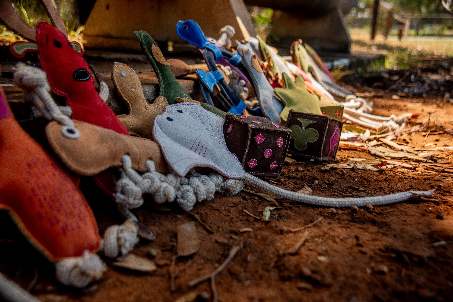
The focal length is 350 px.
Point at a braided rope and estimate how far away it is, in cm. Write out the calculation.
Location: (332, 200)
Opposite edges: (243, 179), (431, 194)
Apparent size = sqrt((431 - 243)**2 + (194 - 179)**2) = 189 px
Actual size ~ 28.5 cm
Depth = focal length * actual size / apparent size = 350 * 28.5 / 189 = 52.8 cm
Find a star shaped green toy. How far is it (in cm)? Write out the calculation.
Location: (297, 97)
Opposite edges: (276, 88), (321, 114)
Apparent size = sqrt((321 - 276)**2 + (114 - 88)**2) = 52 px
Actual size ~ 11.8 cm
Depth = focal length * actual size / apparent size = 350 * 11.8 / 52 = 79.4 cm
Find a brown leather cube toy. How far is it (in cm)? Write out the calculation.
Location: (257, 144)
Opposite edges: (225, 118), (282, 164)
Apparent size = sqrt((282 - 225)**2 + (164 - 118)**2) = 73 px
Actual size ~ 12.1 cm
Depth = focal length * actual size / apparent size = 350 * 12.1 / 73 = 58.0 cm
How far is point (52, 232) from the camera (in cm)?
37.0
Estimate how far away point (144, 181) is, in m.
0.44
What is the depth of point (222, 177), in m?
0.54
